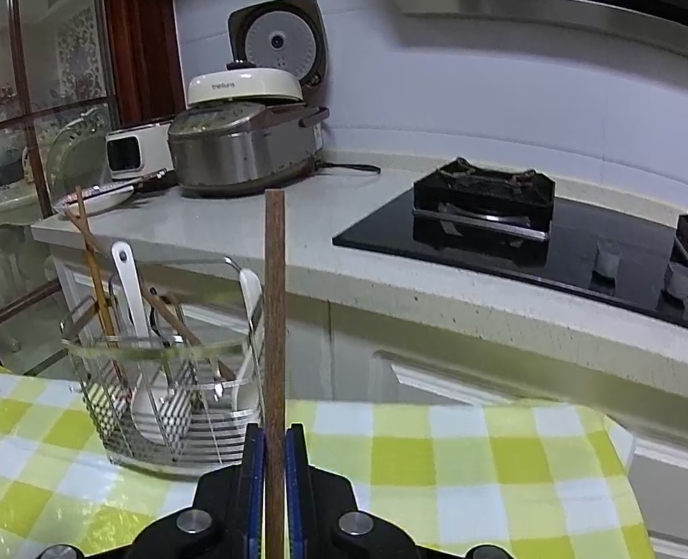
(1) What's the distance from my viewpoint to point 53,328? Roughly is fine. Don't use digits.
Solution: one thousand sixty-one millimetres
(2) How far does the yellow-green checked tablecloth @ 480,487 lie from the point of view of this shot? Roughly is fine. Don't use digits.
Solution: three hundred twenty-one millimetres
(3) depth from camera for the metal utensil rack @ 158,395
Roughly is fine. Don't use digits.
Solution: two hundred seventy-five millimetres
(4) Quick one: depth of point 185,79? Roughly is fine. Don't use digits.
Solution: one thousand one hundred eighty-four millimetres
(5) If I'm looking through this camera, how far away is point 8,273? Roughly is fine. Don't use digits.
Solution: nine hundred five millimetres
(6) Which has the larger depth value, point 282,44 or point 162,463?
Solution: point 282,44
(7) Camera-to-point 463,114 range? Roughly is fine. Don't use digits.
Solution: eight hundred ninety-one millimetres
